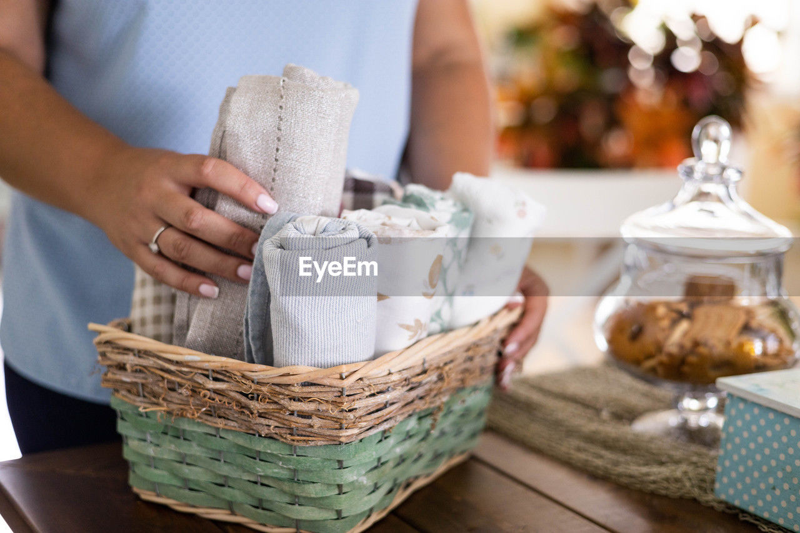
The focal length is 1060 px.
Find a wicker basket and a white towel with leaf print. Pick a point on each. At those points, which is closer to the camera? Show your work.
Wicker basket: at (297, 427), depth ≈ 87.8 cm
White towel with leaf print: at (492, 245), depth ≈ 102.6 cm
Depths: 87.8 < 102.6
Answer: wicker basket
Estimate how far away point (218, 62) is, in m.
1.165
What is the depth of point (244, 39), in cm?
117.7
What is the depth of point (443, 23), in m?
1.415
